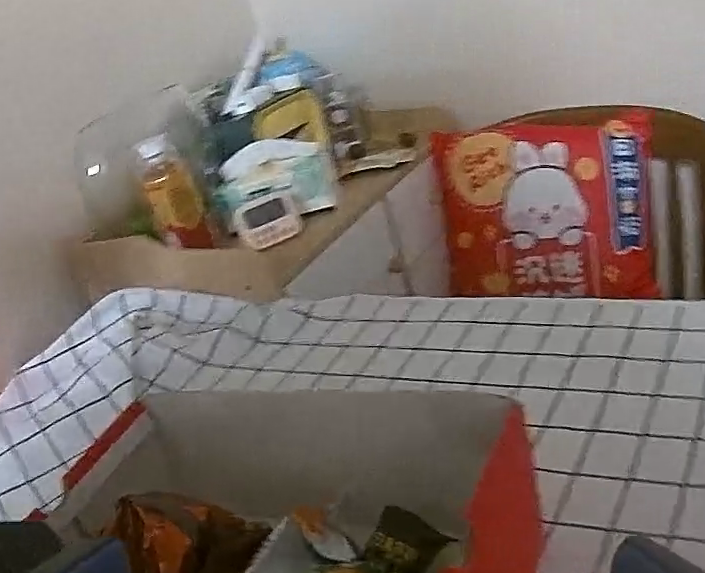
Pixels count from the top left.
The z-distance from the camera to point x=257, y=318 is 81.3 centimeters.
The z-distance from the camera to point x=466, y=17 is 120.2 centimeters.
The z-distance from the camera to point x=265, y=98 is 116.5 centimeters.
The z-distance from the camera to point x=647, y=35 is 107.5 centimeters.
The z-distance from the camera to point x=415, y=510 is 45.0 centimeters.
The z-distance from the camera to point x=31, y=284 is 94.6 centimeters.
